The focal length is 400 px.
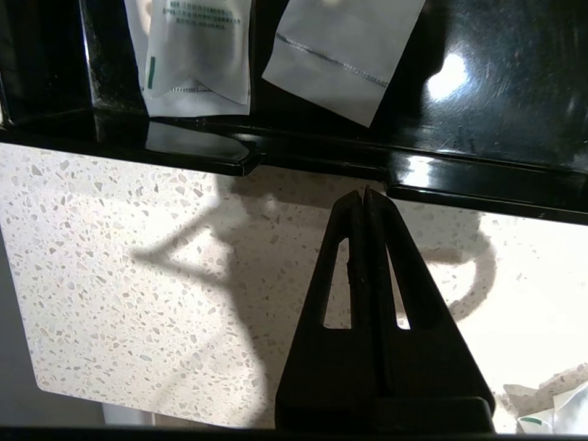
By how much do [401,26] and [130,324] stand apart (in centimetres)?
20.3

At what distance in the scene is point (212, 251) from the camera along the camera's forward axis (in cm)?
20.1

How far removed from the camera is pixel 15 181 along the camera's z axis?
20.7 centimetres

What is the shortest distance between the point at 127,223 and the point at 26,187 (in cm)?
5.2

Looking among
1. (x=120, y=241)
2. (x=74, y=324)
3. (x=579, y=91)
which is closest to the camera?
(x=579, y=91)

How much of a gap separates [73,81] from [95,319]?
0.136 m

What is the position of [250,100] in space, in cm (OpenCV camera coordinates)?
(-1.6, -4.5, 15.1)

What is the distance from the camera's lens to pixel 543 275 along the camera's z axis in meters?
0.173

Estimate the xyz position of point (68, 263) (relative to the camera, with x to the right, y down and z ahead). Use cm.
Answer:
(-11.9, 2.3, 22.2)

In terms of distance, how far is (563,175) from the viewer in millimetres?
141

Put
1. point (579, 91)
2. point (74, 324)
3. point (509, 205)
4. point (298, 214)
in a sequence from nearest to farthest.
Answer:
point (509, 205)
point (579, 91)
point (298, 214)
point (74, 324)

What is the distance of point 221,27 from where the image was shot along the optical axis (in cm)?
13.3

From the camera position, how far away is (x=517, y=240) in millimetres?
169

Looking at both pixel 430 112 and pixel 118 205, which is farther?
pixel 118 205

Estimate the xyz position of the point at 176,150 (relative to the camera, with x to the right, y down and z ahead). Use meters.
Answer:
(-0.036, -0.022, 0.128)

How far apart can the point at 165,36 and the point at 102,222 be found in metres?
0.110

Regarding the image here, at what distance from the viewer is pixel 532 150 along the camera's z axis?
0.143 metres

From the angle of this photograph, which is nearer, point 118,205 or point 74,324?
point 118,205

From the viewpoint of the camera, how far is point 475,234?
17.2 centimetres

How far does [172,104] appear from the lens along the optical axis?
15.0 centimetres

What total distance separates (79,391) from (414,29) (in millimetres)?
279

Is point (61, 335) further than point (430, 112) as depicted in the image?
Yes

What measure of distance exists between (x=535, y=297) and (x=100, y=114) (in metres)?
0.206
